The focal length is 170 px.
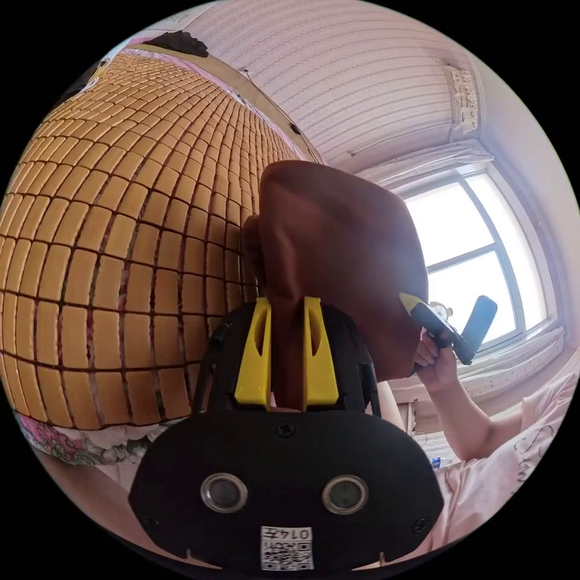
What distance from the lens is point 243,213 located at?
25.5 cm

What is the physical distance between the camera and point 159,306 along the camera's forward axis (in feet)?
0.41

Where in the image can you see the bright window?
(477, 241)

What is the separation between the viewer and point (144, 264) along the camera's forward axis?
0.395 feet

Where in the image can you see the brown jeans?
(339, 253)

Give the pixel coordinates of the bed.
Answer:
(115, 253)

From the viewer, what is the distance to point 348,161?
1.76m

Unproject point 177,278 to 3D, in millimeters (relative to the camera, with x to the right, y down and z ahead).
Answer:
(-112, -17, 147)

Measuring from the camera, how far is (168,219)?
14.8 centimetres

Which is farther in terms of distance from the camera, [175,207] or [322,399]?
[175,207]

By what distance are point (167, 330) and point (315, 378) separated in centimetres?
13.4

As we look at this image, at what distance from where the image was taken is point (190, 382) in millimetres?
127

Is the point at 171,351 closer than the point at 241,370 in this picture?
No

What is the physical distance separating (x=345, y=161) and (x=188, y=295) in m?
2.54

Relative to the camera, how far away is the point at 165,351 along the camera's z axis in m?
0.12

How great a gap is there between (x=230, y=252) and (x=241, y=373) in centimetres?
18.2

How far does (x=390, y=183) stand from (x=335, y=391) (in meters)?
2.69

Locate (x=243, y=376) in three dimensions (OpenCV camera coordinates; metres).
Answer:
(-0.021, 0.035, 0.068)

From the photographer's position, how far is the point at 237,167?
0.922ft

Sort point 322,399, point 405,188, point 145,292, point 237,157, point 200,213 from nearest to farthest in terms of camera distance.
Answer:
point 322,399, point 145,292, point 200,213, point 237,157, point 405,188
